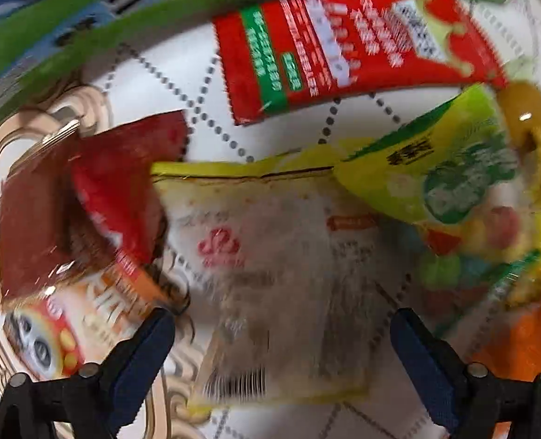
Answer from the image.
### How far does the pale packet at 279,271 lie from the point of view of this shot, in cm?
approximately 10.9 centimeters

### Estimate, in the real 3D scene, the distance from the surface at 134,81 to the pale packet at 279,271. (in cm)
approximately 10.9 centimeters

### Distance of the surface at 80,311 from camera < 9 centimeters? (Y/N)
N

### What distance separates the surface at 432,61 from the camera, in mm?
approximately 94 millimeters

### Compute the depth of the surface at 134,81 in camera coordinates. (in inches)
approximately 4.4 inches

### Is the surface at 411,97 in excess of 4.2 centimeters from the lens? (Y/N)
Y

